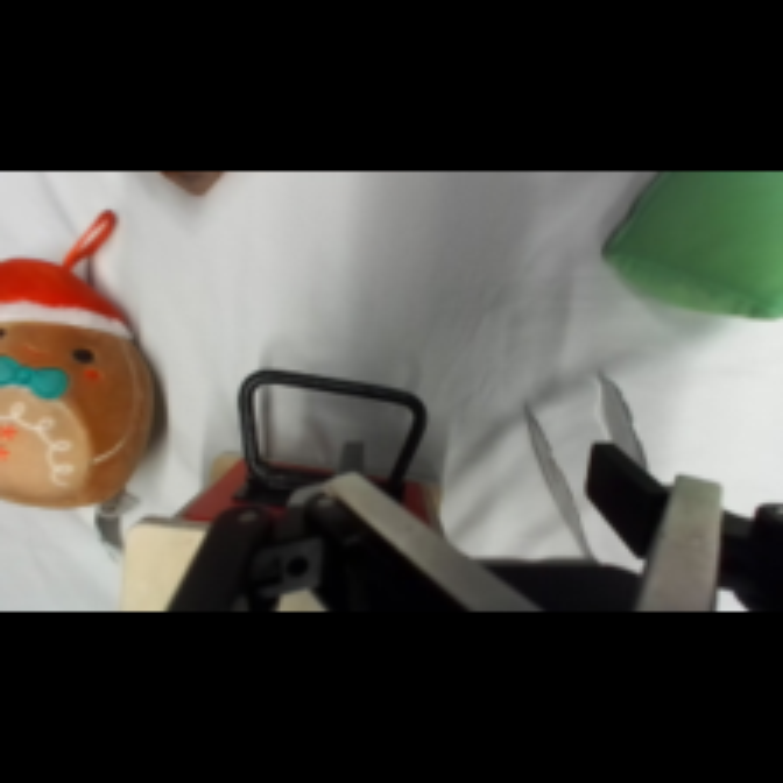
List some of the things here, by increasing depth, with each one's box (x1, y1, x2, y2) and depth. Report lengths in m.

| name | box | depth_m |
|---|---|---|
| green fabric object | [0, 357, 70, 402] | 0.217 |
| gingerbread plush toy | [0, 213, 154, 507] | 0.222 |
| green fabric object | [605, 171, 783, 318] | 0.247 |

